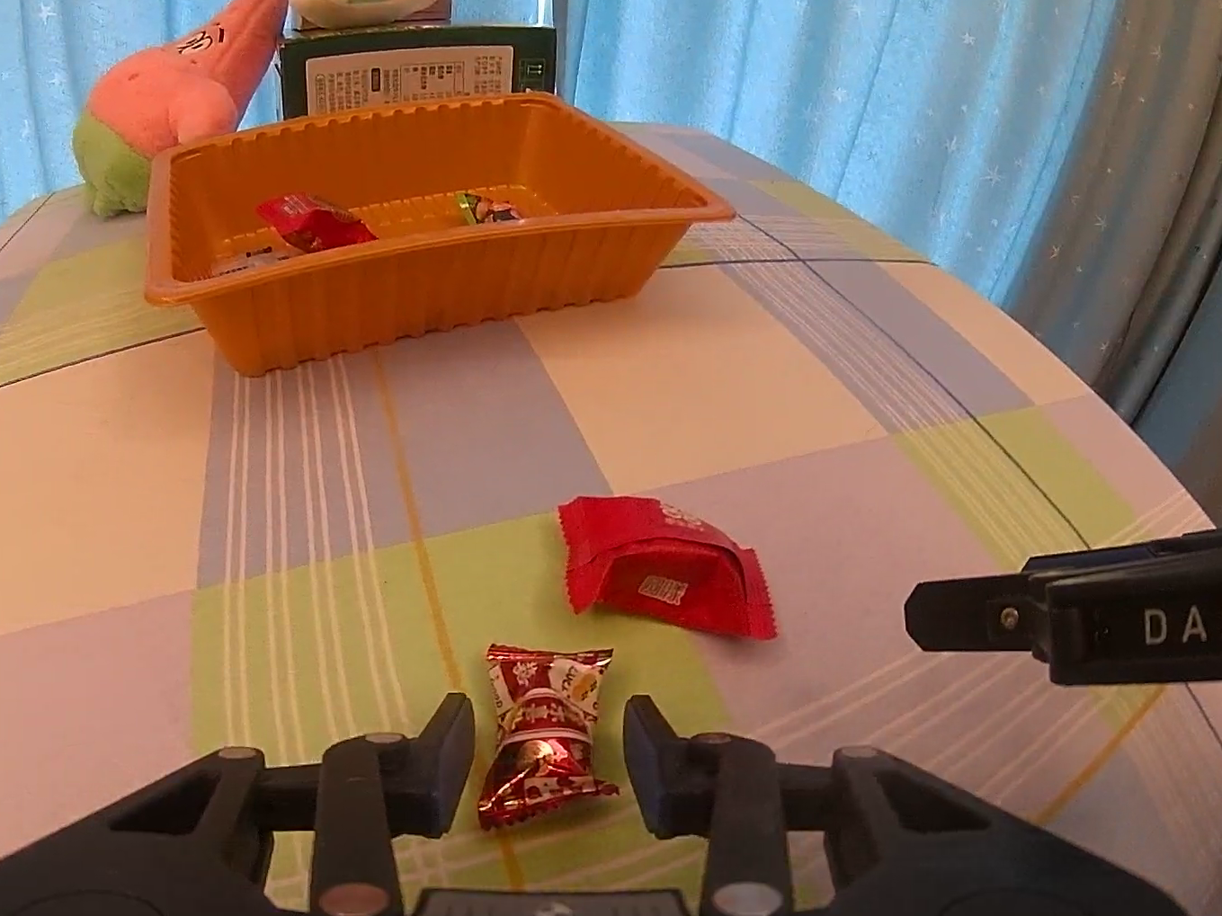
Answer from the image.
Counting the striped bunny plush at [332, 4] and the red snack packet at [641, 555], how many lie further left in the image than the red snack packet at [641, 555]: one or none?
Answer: One
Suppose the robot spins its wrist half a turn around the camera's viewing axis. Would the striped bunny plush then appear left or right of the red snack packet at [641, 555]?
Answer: Right
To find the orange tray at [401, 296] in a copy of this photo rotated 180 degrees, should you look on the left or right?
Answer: Right
